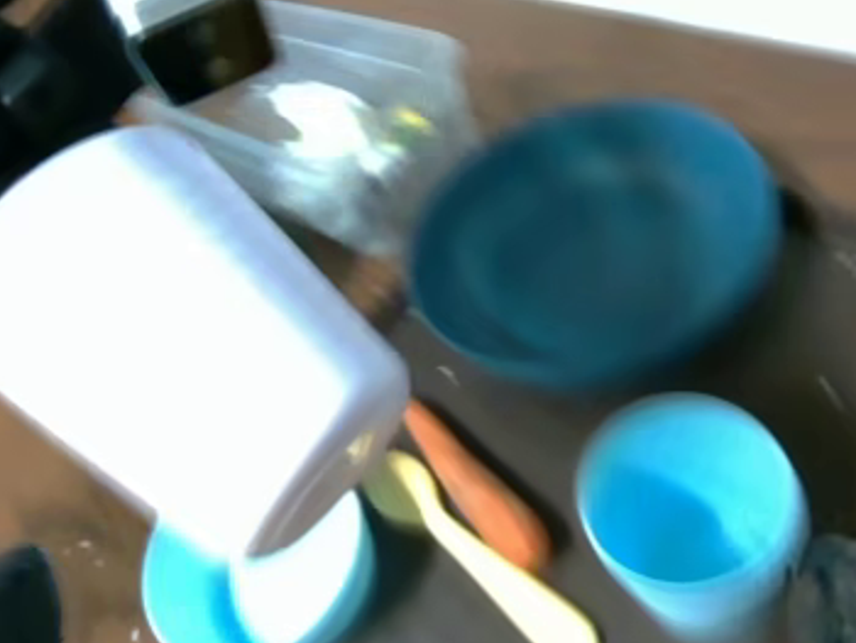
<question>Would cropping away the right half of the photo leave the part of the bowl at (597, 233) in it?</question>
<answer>no</answer>
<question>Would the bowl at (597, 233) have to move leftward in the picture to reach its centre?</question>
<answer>yes</answer>
